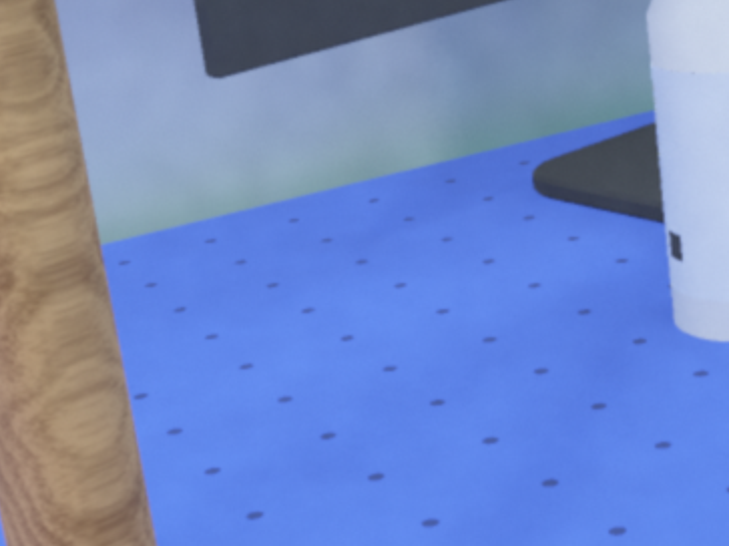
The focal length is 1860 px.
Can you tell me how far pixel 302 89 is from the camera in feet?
3.040

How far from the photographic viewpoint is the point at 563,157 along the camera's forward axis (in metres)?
0.861

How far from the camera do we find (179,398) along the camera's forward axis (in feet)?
2.193

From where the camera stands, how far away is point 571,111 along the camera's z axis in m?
0.990

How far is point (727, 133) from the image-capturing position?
2.031ft

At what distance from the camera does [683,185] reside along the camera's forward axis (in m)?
0.636
